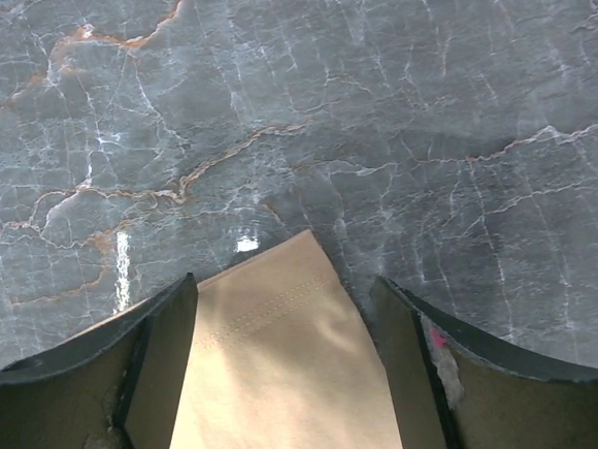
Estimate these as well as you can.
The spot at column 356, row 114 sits 15.0cm from the camera.
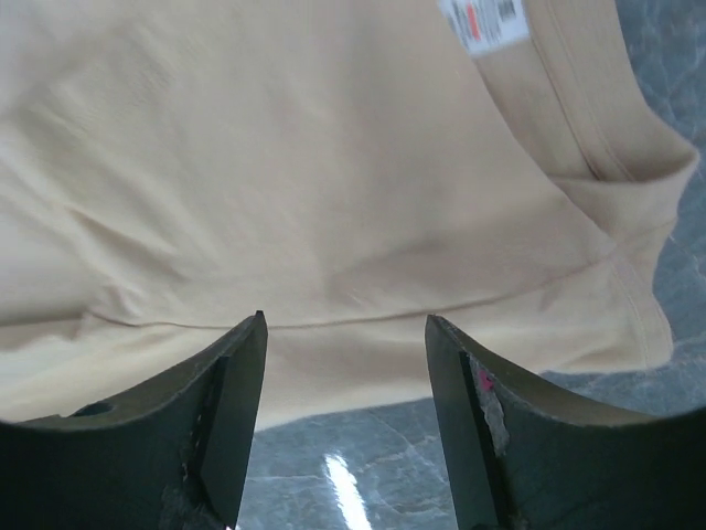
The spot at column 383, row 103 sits 17.8cm from the camera.
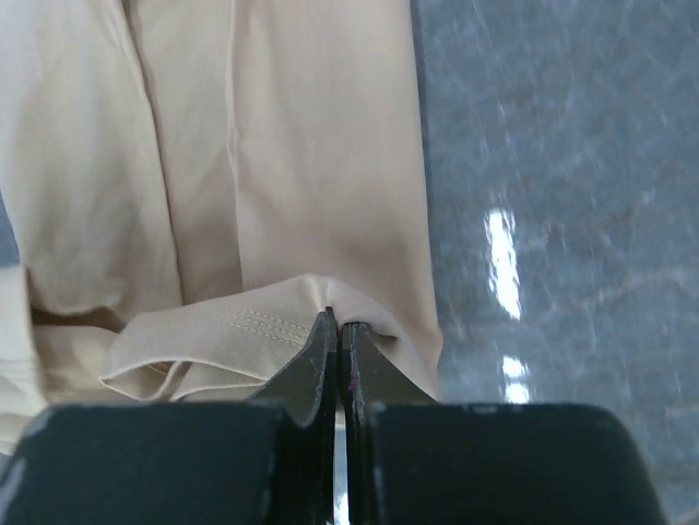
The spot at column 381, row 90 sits 21.2cm from the camera.
